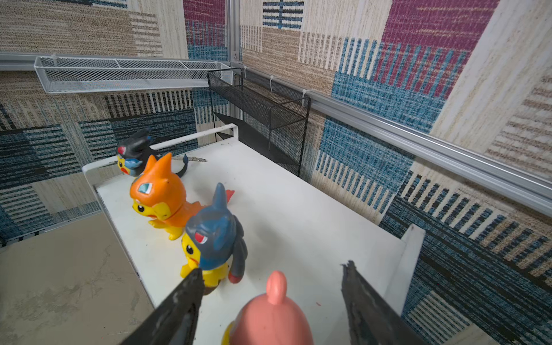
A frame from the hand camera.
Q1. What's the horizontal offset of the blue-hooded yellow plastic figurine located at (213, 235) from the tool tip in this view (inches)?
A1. left: 1.4in

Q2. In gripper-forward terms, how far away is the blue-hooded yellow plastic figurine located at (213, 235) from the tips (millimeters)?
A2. 27mm

